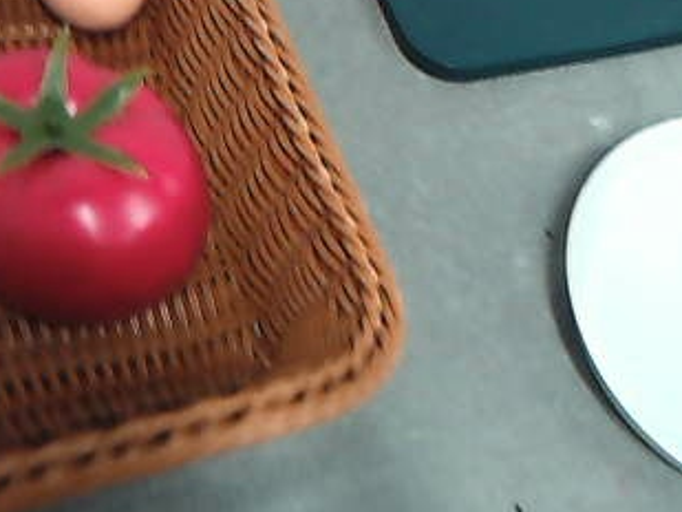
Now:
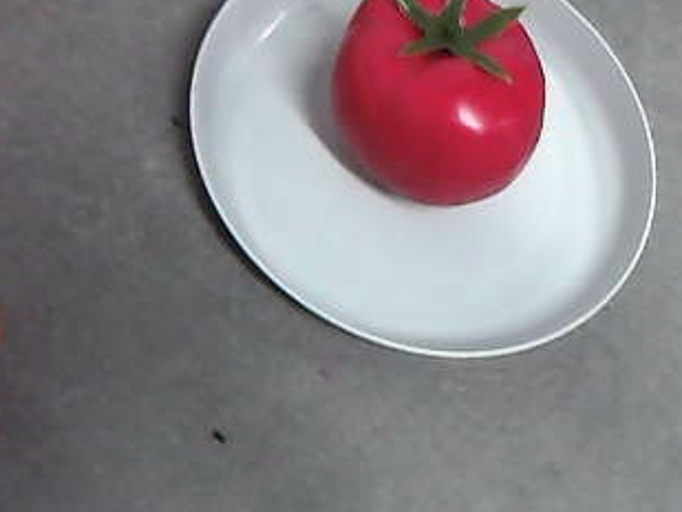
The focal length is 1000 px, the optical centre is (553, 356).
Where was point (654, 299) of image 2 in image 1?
out of view
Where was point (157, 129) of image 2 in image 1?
[532, 234]
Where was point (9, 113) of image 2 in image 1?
[421, 191]
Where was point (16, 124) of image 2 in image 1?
[424, 201]
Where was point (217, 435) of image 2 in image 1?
[518, 510]
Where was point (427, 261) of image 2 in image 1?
out of view
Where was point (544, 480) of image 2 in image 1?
out of view
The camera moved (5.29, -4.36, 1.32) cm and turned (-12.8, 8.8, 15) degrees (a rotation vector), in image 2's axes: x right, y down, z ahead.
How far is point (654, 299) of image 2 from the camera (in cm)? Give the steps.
In image 1: out of view, so can't triangulate
Estimated depth ≈ 43.0 cm
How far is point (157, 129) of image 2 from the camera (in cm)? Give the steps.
In image 1: (532, 234)
Lens distortion: small
Corrected for the turn = (532, 234) rotated by (12.8, -8.8, -15) degrees = (308, 26)
Shift in x = 308 - 157 = 151 px
Pixels from centre = 308 - 553 = -245 px
Depth = (focal length * move right - pixels from centre * move ahead) / shift = (1000 * 5.29 - (-245) * 1.32) / 151 = (5290 - (-323.4)) / 151 = 5613.4 / 151 = 37.2 cm
